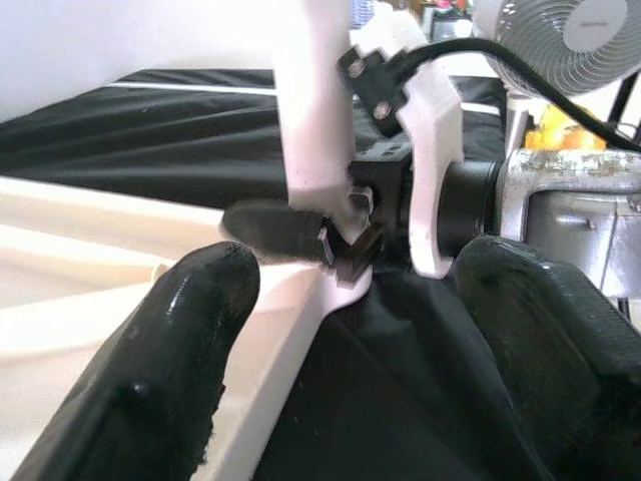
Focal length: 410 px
depth at the spot at (591, 305)	0.06 m
which farther the spot at (201, 397) or the spot at (419, 408)	the spot at (419, 408)
the spot at (286, 44) vs the spot at (595, 221) farther	the spot at (286, 44)
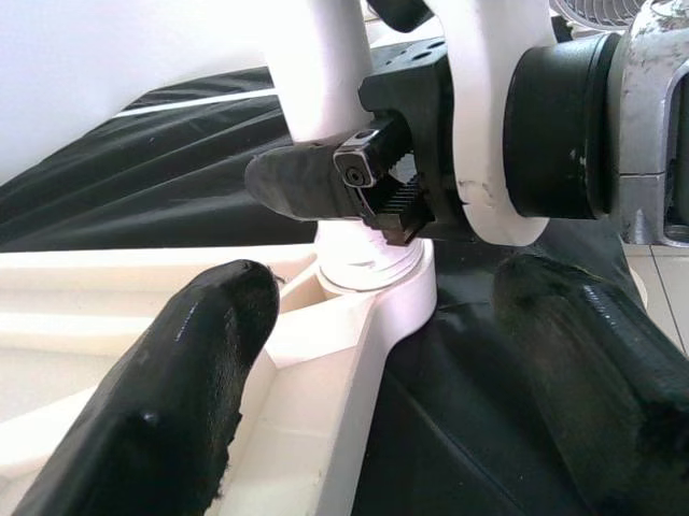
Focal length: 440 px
depth at the spot at (451, 231)	0.12 m
which farther the spot at (317, 200) or the spot at (483, 210)	the spot at (317, 200)
the spot at (657, 153) vs the spot at (404, 409) farther	the spot at (404, 409)
